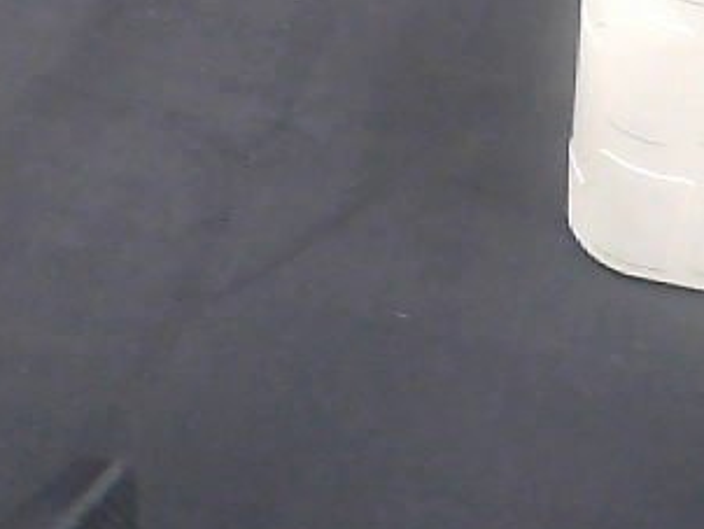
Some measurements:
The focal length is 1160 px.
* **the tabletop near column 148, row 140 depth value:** 488 millimeters.
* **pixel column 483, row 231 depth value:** 458 millimeters.
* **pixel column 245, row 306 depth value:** 436 millimeters.
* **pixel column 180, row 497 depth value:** 389 millimeters.
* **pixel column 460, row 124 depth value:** 494 millimeters.
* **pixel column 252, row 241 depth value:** 455 millimeters.
